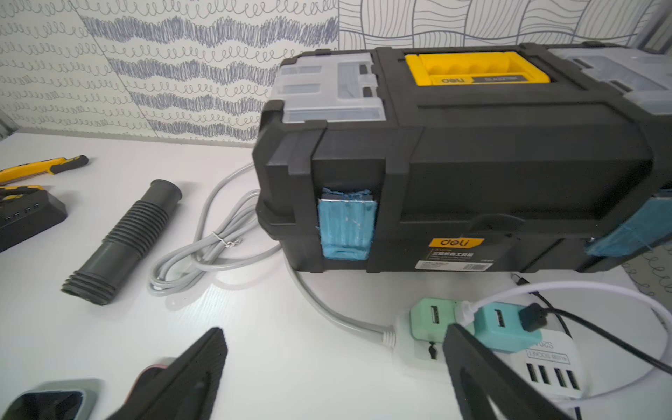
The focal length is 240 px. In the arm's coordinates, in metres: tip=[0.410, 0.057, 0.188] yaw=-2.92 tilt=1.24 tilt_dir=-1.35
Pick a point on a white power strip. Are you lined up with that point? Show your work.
White power strip: pixel (538, 359)
Going straight down, the gripper lands at: (337, 403)
Gap right in the image ≈ 0.190 m
Gap up in the image ≈ 0.029 m
Image right, in the arm's axes = (cos(yaw), sin(yaw)) = (cos(-2.92), sin(-2.92)) = (-0.976, -0.220)
Image up, in the arm's axes = (-sin(yaw), cos(yaw)) = (0.220, -0.976)
Move = gap right * image right + gap up * image up = 0.190 * (-0.976, -0.220) + 0.029 * (0.220, -0.976) = (-0.179, -0.070) m
Target = tip + move = (0.410, 0.057) + (-0.179, -0.070) = (0.231, -0.013) m
Distance to move = sqrt((-0.179)^2 + (-0.070)^2) = 0.192 m
Lined up (within 0.02 m)? 0.192 >= 0.02, so no
